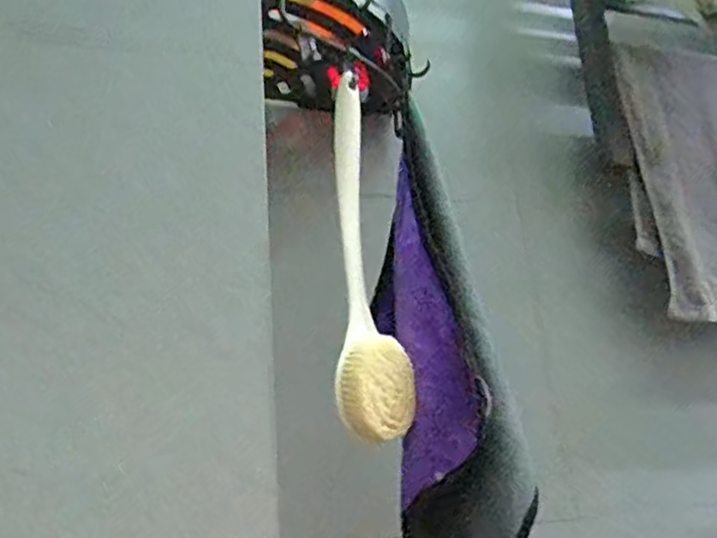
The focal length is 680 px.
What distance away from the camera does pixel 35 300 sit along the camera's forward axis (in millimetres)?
466

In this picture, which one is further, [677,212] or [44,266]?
[677,212]

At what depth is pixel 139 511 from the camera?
0.45 metres

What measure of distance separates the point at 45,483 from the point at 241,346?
6.00 inches

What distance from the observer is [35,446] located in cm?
44.2

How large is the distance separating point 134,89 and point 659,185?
2.145ft

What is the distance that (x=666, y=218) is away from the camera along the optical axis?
0.88 meters

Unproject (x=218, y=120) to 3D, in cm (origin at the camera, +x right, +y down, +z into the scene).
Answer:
(-11.4, -12.0, 55.3)

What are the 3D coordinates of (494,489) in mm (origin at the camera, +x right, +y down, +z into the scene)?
(108, 174, 540)

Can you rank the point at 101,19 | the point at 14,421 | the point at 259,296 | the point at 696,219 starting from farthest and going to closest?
1. the point at 696,219
2. the point at 101,19
3. the point at 259,296
4. the point at 14,421

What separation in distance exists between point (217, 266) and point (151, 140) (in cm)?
12.1

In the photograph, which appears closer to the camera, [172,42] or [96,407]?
[96,407]

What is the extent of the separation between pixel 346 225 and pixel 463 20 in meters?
0.74

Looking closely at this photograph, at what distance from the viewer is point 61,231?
49.2cm

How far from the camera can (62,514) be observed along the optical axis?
43.6 centimetres

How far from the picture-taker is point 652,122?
0.88 metres

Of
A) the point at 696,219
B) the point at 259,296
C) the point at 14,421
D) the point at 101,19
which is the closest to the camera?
the point at 14,421

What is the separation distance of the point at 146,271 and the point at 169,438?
0.392 ft

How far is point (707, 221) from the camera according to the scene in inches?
34.06

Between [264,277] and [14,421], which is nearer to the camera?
[14,421]

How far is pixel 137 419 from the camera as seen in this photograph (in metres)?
0.47

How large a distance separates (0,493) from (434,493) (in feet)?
1.04

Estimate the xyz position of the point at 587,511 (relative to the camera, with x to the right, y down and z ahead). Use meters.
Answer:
(0.270, 0.287, 0.806)
